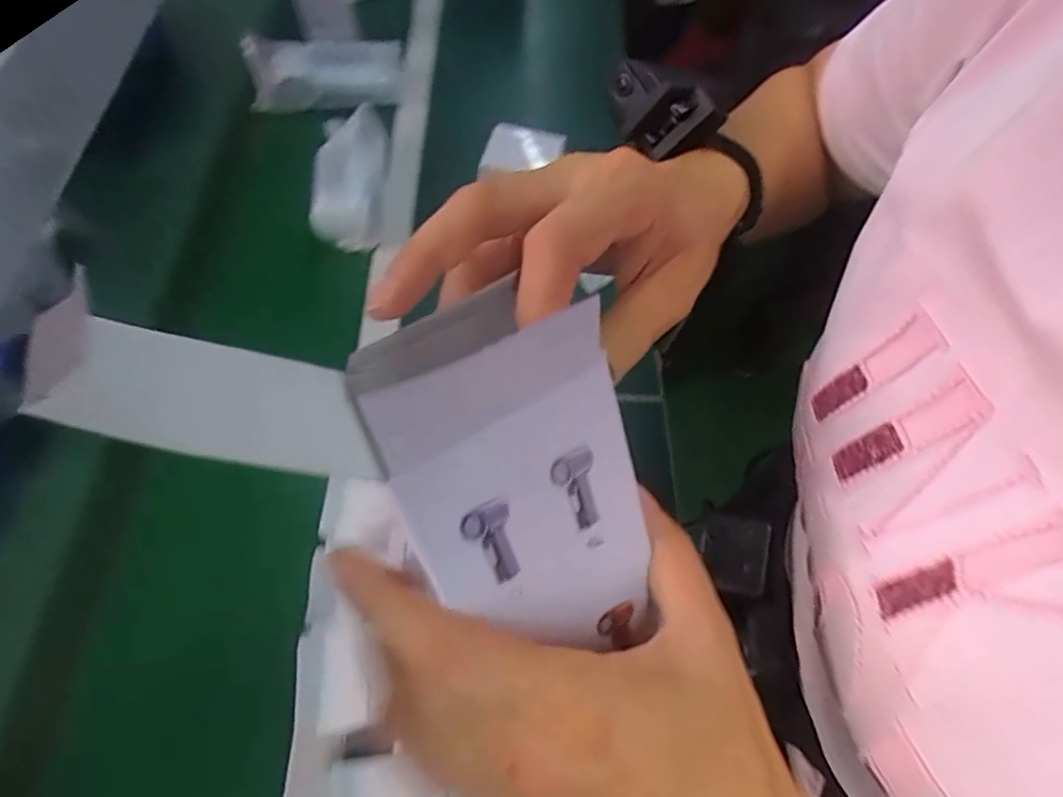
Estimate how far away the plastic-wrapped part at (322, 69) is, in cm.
84.0
